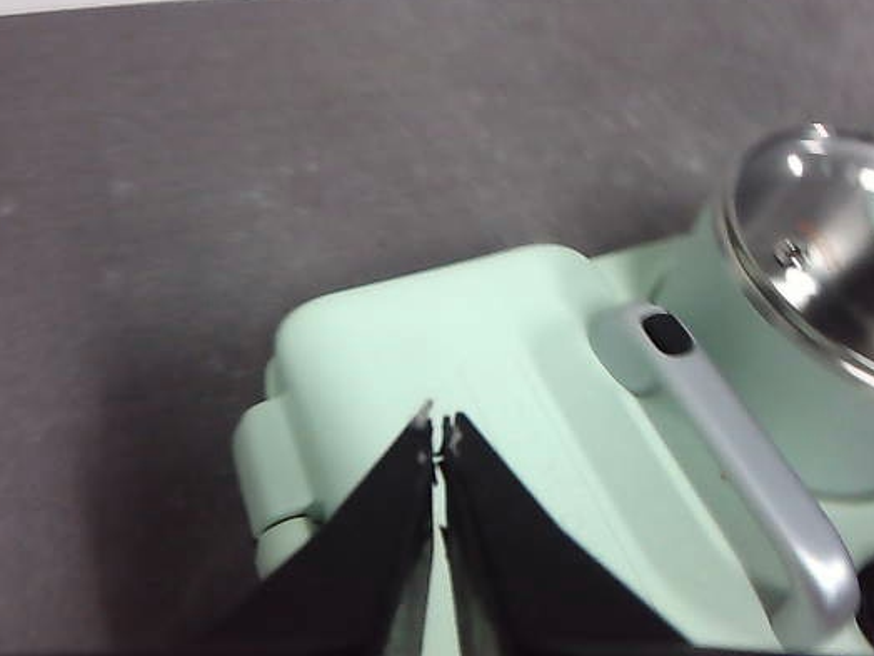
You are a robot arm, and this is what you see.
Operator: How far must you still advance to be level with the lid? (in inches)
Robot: 10.6 inches
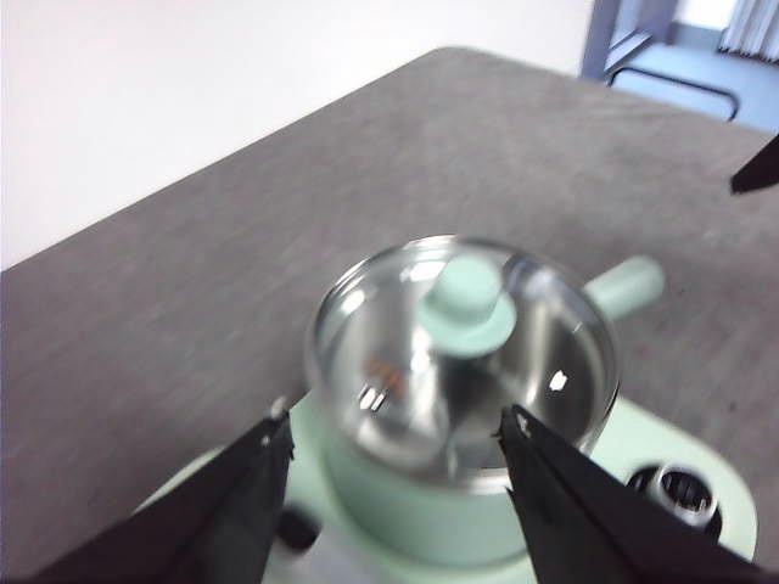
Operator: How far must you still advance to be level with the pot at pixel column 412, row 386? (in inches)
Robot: 7.2 inches
